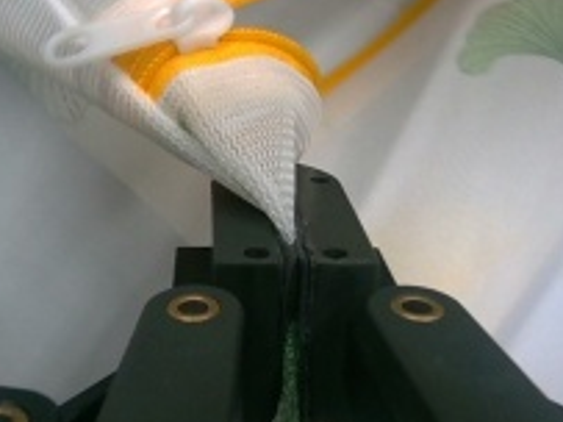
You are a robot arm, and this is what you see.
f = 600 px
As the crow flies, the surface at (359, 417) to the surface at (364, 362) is 0.4 inches.
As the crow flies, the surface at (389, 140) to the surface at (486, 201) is 1.3 inches.
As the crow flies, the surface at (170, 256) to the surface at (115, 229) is 0.6 inches.
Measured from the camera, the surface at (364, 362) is 2.6 inches away.
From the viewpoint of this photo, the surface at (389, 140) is 7.2 inches away.
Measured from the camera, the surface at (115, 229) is 5.8 inches away.
